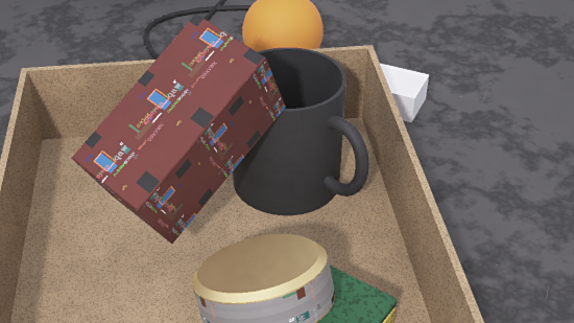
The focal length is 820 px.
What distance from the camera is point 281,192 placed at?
2.078ft

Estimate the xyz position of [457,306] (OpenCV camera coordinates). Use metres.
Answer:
(0.103, 0.088, 0.503)

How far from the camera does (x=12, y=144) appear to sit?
1.978ft

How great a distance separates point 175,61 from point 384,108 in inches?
7.88

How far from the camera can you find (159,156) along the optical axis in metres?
0.506

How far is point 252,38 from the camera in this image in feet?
2.574

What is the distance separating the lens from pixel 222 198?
66.4cm

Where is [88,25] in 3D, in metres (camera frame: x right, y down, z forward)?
(-0.219, -0.149, 0.892)

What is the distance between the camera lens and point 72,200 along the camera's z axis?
0.659 meters

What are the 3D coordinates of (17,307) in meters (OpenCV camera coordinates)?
(-0.192, 0.104, 0.568)

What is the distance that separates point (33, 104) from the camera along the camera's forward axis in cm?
69.7

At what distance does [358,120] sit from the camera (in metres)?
0.750

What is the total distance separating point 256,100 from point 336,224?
5.73 inches

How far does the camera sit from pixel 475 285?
1.957ft
